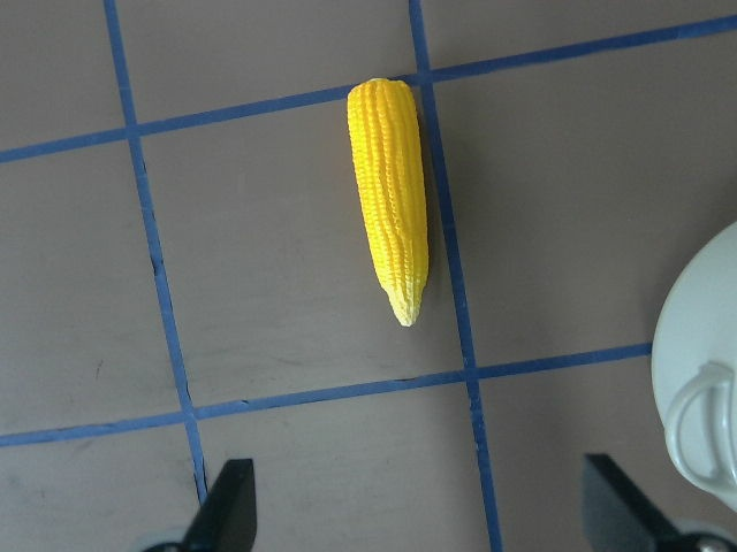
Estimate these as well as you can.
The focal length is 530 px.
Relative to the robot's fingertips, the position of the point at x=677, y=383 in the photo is higher.
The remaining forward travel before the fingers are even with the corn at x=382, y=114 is 9 inches.
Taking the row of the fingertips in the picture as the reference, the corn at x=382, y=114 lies above it.
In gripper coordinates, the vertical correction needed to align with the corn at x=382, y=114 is 6 inches up.
